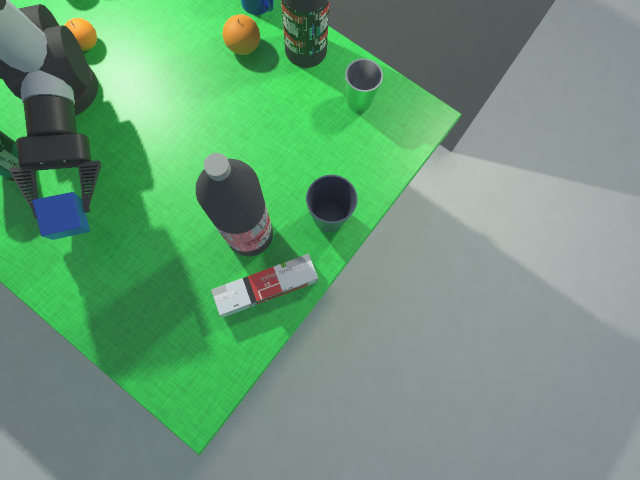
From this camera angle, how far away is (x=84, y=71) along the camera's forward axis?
2.611ft

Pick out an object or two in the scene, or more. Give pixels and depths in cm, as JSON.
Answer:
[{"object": "bottle", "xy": [235, 204], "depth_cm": 59.5}]

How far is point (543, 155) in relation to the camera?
1718mm

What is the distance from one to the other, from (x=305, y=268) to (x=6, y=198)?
22.95 inches

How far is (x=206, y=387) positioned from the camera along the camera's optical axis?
77.5 centimetres

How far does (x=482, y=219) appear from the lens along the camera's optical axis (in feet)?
5.404

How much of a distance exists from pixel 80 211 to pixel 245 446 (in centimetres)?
99.4

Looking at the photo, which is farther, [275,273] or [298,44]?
[298,44]

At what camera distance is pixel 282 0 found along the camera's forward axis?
31.33 inches

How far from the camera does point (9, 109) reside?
900 millimetres

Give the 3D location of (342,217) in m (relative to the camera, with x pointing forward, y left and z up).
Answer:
(0.853, -0.042, 0.042)

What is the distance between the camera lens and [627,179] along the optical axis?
1700 millimetres

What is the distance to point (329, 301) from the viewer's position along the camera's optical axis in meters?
1.560

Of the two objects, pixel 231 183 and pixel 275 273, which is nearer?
pixel 231 183

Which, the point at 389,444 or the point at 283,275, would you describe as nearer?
the point at 283,275

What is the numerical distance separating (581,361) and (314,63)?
4.340 ft

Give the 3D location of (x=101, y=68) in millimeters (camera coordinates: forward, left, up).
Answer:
(928, 448, 352)

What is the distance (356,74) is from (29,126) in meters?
0.575
